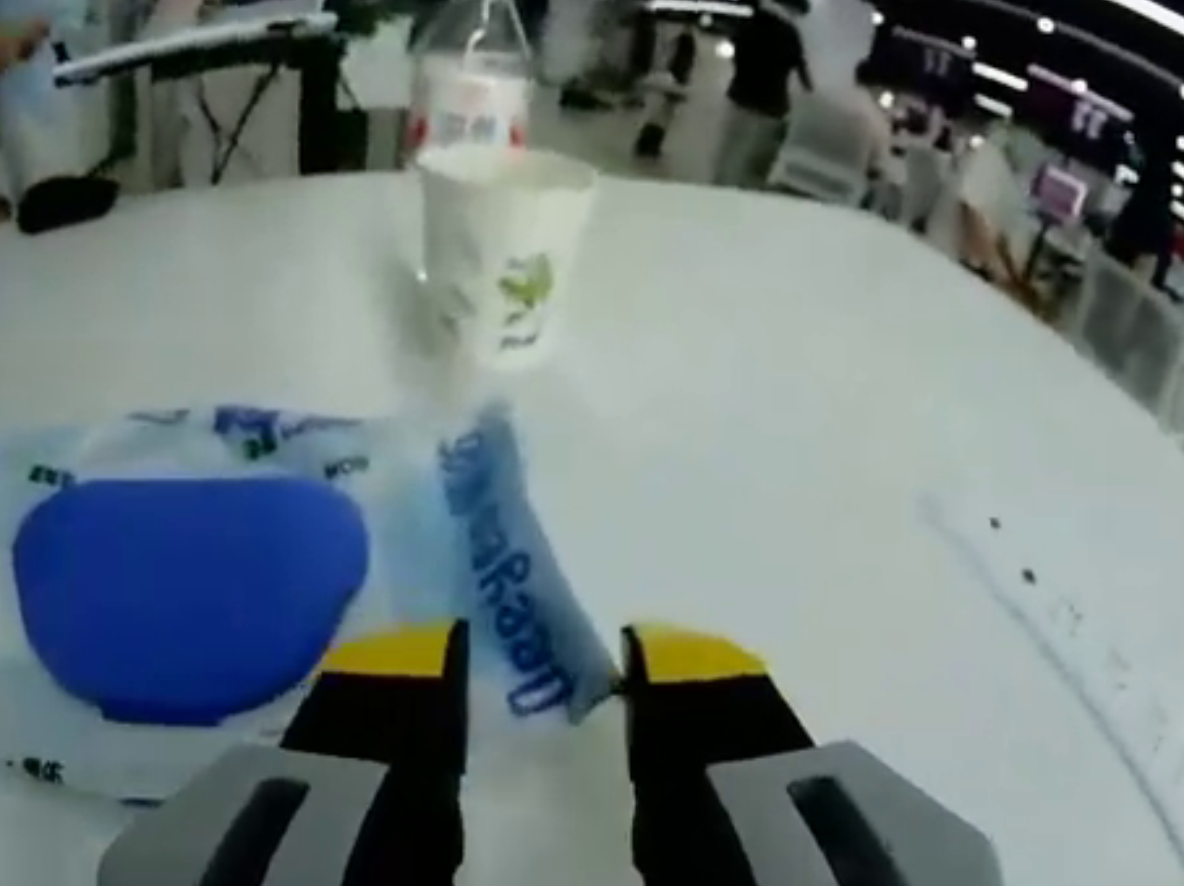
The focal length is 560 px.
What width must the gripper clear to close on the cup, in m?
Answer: 0.057 metres
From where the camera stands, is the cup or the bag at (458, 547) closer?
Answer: the bag
